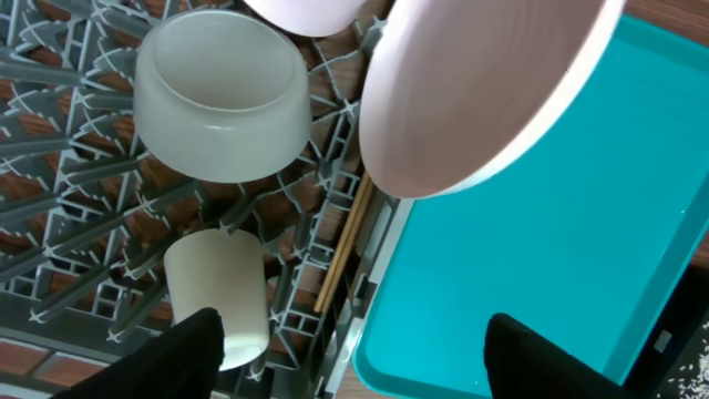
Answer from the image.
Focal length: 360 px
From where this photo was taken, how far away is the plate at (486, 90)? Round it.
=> 0.18 meters
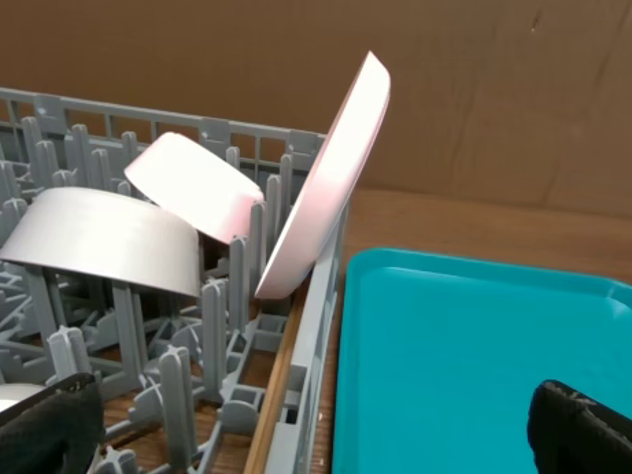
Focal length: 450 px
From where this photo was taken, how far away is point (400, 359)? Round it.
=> 0.33 meters
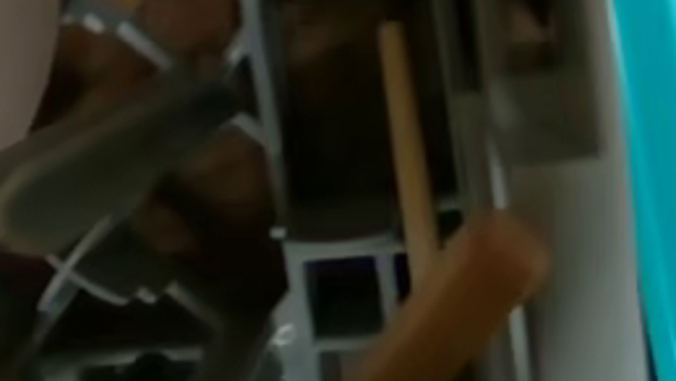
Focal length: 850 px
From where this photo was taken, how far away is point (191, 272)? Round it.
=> 0.17 meters
